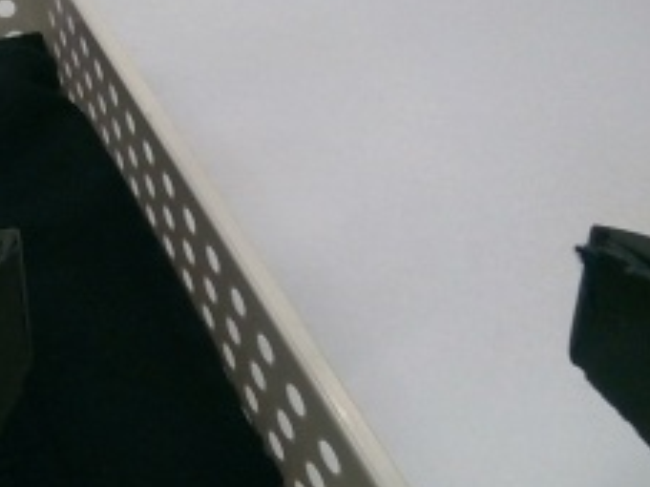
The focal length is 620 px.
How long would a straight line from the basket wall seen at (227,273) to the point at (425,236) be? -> About 132 millimetres apart.
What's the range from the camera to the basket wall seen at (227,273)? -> It's about 162 millimetres away.
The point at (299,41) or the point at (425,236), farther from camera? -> the point at (299,41)
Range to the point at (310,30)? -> About 350 millimetres from the camera.
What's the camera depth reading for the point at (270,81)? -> Estimated at 319 millimetres.
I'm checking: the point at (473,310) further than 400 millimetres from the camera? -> No
